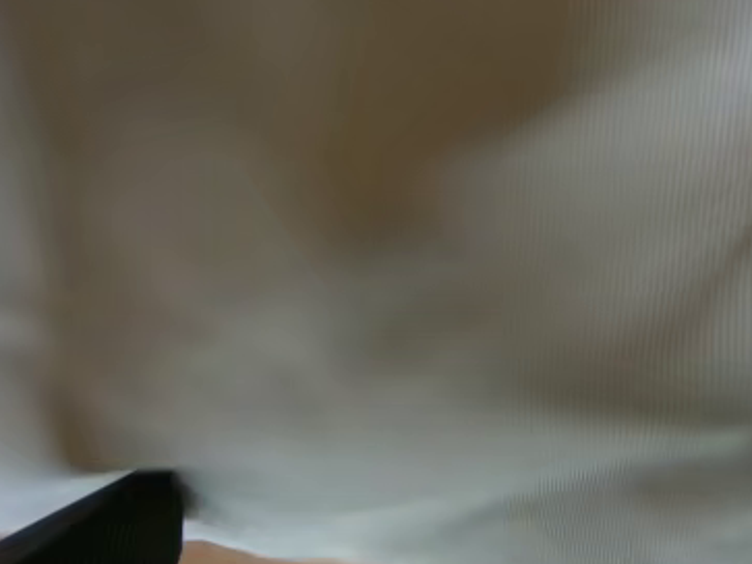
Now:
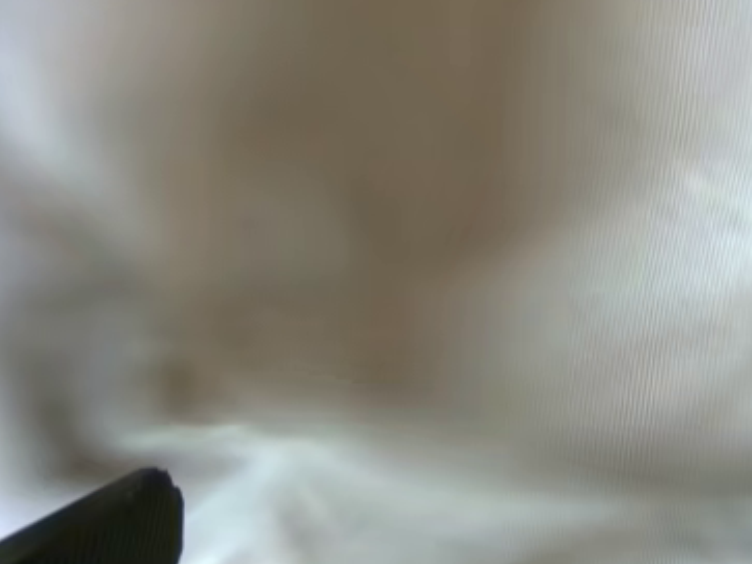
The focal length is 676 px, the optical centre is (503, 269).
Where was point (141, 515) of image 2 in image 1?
on the gripper
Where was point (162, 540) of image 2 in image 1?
on the gripper
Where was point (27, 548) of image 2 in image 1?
on the gripper
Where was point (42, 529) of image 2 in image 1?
on the gripper
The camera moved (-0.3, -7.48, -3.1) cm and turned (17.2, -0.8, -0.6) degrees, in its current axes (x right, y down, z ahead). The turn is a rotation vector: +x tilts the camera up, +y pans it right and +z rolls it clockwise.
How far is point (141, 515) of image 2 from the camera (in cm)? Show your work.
Match in image 1: it moves with the camera, so can't triangulate
Depth ≈ 8.6 cm
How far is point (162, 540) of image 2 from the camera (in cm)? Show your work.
Match in image 1: it moves with the camera, so can't triangulate
Depth ≈ 9.2 cm
